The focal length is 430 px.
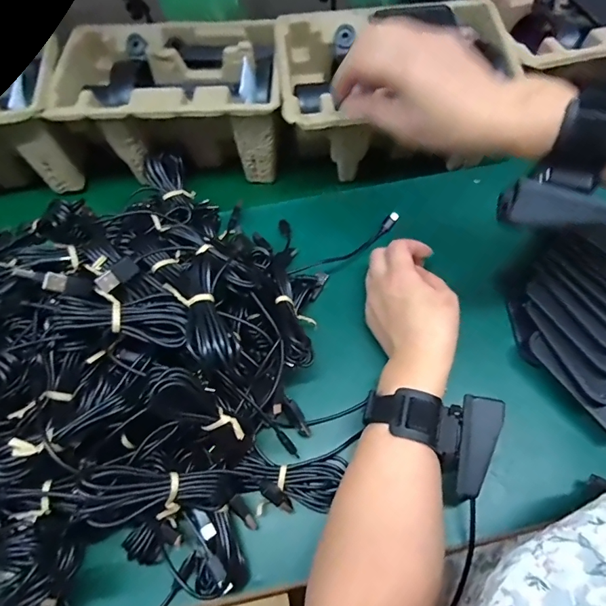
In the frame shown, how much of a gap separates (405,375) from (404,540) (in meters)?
0.109

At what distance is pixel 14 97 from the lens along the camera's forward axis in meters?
0.422

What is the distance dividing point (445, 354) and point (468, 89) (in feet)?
0.596

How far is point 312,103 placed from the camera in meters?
0.424

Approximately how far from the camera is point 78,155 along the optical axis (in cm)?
46.5

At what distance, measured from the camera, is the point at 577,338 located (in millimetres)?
354

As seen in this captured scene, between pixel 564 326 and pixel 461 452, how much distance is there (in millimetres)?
150

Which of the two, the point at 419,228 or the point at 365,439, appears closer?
the point at 365,439

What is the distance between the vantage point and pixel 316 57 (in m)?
0.453

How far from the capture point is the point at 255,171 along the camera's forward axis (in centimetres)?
47.2

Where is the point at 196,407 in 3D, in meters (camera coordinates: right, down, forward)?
(-0.067, 0.066, 0.270)

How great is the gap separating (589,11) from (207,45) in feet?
1.342

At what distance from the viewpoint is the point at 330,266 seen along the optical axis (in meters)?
0.417

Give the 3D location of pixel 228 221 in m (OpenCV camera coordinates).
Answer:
(-0.079, -0.086, 0.450)

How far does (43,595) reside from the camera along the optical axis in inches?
9.65

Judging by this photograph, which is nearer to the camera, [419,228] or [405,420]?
[405,420]

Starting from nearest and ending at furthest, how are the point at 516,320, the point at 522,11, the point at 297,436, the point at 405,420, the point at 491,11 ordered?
the point at 405,420 < the point at 297,436 < the point at 516,320 < the point at 491,11 < the point at 522,11

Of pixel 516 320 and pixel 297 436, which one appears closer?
pixel 297 436

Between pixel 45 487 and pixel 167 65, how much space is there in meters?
0.412

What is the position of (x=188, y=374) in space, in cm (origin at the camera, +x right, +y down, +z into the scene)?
(-7.2, 4.5, 26.8)

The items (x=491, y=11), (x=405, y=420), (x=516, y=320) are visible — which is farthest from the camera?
(x=491, y=11)

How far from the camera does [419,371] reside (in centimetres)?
31.8
